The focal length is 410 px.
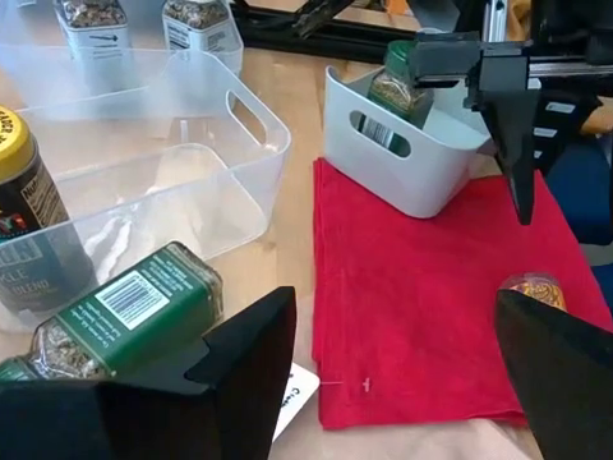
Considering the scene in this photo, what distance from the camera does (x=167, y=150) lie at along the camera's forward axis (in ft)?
1.195

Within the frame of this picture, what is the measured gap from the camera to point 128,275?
9.07 inches

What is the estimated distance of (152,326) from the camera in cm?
21.4

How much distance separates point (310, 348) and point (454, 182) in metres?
0.162

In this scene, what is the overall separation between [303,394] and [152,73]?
0.936 ft

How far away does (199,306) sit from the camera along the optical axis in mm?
234

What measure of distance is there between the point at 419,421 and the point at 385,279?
0.324 ft

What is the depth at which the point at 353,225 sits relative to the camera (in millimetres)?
324

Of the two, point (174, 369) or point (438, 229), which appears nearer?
point (174, 369)

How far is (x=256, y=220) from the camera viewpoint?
294mm

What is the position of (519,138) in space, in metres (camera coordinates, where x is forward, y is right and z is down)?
(0.202, 0.109, -0.047)

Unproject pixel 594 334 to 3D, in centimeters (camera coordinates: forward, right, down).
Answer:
(7.1, 5.3, 1.9)

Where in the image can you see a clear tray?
(190,166)

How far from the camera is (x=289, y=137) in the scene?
0.264m

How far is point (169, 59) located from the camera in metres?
0.344

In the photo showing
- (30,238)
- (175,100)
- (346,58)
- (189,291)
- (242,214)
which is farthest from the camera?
(346,58)

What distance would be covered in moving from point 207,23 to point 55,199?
0.211 meters
